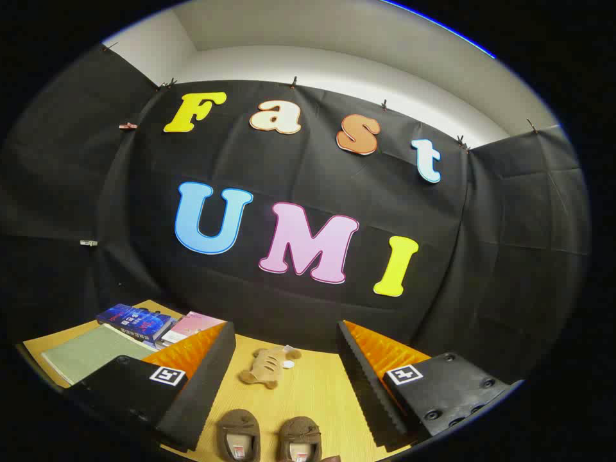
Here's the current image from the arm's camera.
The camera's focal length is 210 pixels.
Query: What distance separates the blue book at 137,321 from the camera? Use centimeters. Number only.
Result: 46.7
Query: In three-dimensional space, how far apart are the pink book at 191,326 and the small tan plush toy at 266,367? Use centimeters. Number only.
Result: 28.8
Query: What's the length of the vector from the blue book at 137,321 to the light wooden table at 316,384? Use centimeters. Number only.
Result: 63.1
